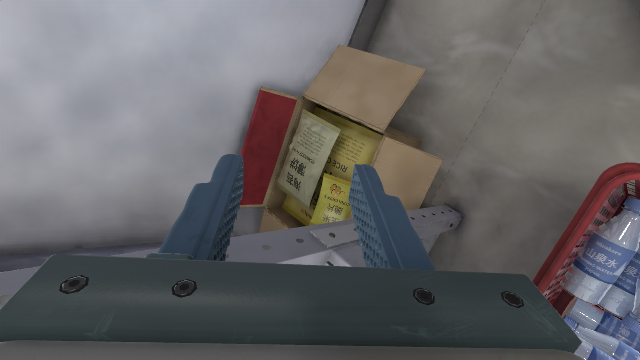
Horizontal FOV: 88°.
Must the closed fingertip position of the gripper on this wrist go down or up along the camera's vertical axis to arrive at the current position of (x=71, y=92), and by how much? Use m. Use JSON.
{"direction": "up", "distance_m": 0.139}

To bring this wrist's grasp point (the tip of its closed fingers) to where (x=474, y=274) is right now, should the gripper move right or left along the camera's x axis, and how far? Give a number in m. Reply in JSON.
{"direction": "right", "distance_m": 0.048}

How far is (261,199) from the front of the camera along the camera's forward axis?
35.87 inches

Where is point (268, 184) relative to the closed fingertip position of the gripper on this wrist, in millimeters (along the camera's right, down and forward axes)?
(-129, 13, 739)

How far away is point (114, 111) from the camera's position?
589mm

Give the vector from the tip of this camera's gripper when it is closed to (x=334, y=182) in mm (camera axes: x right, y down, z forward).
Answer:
(45, 7, 620)

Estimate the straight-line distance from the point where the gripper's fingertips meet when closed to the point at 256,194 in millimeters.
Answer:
746

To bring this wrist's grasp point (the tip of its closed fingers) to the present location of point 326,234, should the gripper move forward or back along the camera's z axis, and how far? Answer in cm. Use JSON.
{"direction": "forward", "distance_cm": 25.1}

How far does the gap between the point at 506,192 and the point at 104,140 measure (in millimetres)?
805

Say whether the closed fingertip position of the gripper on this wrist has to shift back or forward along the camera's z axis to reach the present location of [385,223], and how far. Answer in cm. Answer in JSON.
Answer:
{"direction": "back", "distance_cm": 4.5}

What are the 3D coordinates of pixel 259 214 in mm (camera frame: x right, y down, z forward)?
(-182, 104, 999)

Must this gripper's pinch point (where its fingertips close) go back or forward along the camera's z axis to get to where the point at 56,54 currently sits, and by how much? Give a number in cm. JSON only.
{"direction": "forward", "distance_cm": 33.3}

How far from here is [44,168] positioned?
560mm

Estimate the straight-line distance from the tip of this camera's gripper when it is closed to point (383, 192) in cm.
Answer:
4.5

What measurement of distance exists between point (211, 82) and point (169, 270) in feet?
2.232

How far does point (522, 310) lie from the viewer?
7.2 cm

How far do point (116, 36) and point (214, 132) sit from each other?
0.864ft

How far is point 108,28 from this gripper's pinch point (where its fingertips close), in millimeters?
538

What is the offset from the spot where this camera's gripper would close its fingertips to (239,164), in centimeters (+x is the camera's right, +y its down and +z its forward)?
(-2.5, -0.6, -1.7)

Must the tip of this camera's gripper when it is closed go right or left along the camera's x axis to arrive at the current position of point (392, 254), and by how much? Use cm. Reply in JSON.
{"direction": "right", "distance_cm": 3.3}
